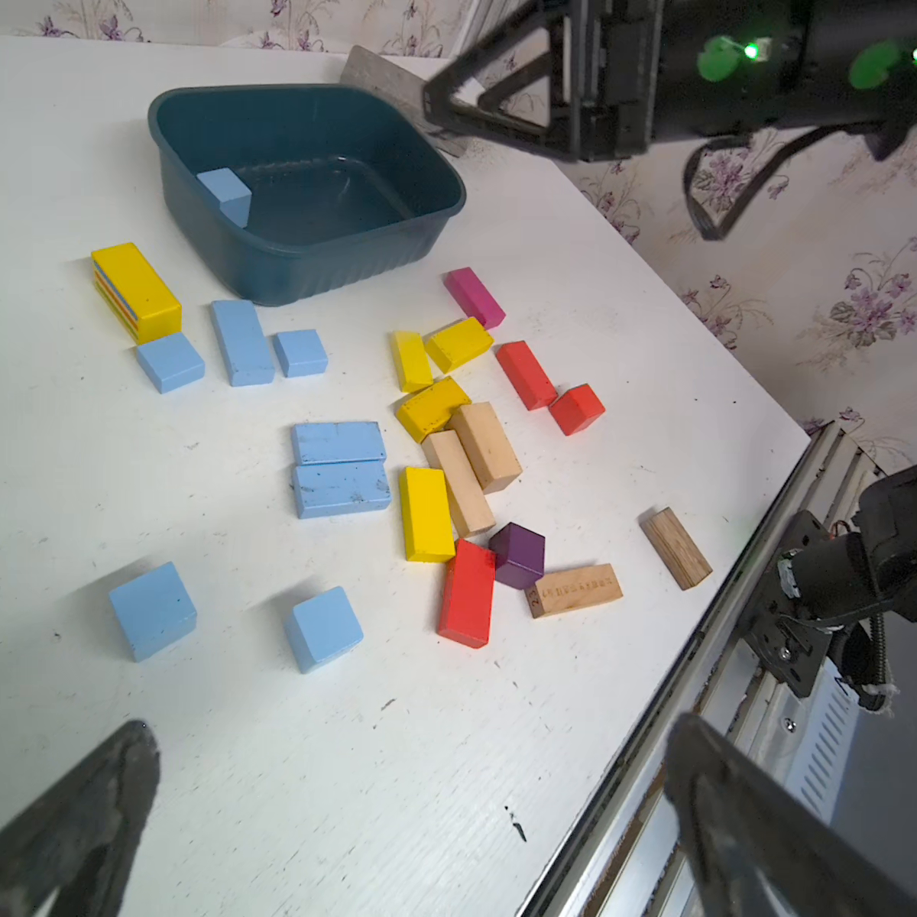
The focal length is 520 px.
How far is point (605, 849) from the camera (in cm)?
29.9
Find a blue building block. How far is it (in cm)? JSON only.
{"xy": [324, 632], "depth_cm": 26.9}
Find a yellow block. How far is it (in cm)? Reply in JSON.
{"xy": [130, 284], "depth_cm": 32.6}
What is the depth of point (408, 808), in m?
0.27
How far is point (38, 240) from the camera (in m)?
0.35
